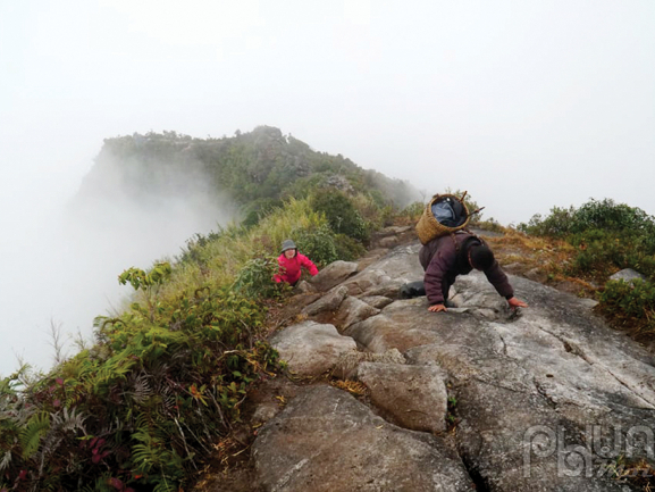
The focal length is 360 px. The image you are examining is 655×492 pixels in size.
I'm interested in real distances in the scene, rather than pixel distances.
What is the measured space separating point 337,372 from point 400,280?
333cm

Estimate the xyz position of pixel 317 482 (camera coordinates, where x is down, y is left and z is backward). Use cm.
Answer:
(142, 6, -214)

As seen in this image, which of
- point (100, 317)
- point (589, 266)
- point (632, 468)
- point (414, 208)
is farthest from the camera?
point (414, 208)

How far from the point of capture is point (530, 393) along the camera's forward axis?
2.83 metres

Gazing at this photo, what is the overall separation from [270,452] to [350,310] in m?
2.74

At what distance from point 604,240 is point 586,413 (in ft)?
19.3

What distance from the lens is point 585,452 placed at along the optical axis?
2.21 m

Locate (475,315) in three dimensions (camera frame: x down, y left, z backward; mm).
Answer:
(867, -1848, -4435)

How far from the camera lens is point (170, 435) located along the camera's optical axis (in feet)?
7.80

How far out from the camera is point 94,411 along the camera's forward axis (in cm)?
238

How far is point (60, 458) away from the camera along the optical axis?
84.4 inches

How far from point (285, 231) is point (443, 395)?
7317 millimetres

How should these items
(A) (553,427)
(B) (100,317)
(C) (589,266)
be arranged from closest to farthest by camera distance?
1. (A) (553,427)
2. (B) (100,317)
3. (C) (589,266)

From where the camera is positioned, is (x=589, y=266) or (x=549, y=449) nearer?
(x=549, y=449)

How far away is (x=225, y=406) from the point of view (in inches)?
106

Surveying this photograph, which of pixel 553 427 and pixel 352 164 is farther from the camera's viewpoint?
pixel 352 164

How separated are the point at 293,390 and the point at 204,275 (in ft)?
19.6

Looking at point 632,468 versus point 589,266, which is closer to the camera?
point 632,468

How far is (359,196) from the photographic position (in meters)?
14.3

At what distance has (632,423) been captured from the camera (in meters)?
2.45

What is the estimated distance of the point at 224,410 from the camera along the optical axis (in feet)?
8.87

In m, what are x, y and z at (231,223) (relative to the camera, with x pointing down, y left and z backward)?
(-0.89, 3.76, -13.96)

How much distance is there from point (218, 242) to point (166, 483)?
10.5 meters
